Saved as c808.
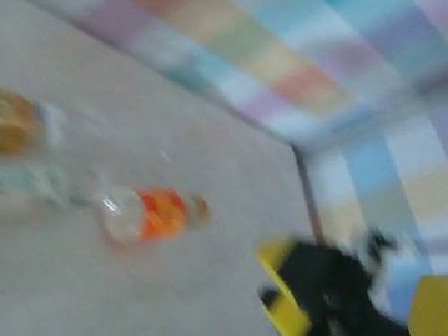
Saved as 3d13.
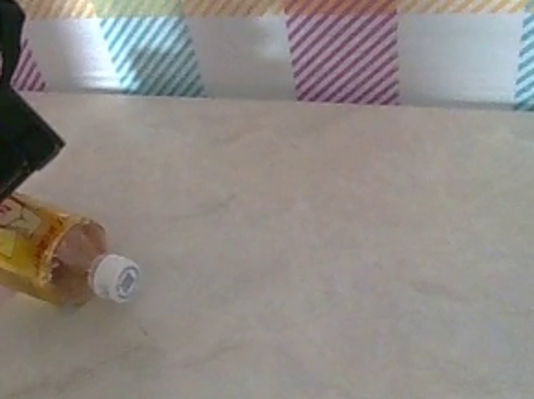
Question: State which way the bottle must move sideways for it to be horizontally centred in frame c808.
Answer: Right

